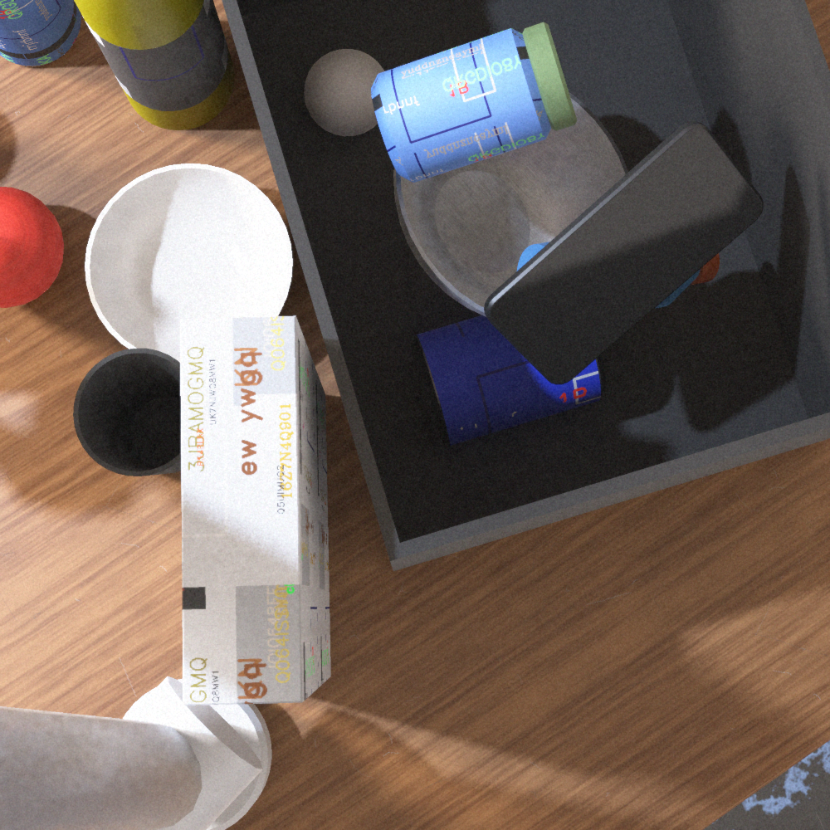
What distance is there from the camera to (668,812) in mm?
974

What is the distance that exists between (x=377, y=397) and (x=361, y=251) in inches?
3.92

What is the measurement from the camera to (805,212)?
88.9 centimetres

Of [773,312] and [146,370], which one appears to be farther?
[773,312]

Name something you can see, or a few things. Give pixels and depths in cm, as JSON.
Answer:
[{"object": "phone", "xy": [625, 254], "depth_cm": 84.5}, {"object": "jar", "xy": [472, 102], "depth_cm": 82.3}]

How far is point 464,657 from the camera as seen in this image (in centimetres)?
98.6

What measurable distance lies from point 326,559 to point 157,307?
0.671ft

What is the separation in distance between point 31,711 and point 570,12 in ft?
2.08

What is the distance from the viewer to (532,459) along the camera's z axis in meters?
1.00

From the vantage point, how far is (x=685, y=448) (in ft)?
3.28

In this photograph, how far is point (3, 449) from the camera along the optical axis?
1001 millimetres

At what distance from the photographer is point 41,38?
3.252 ft

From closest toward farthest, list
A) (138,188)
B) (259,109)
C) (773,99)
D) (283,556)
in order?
(283,556) → (259,109) → (773,99) → (138,188)

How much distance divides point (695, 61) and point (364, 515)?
0.38 m

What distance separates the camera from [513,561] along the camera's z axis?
994 millimetres

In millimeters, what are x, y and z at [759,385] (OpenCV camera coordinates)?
(229, -20, 1006)

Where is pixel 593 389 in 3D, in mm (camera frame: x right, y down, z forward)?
(112, -16, 948)

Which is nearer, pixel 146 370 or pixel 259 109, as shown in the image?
pixel 259 109
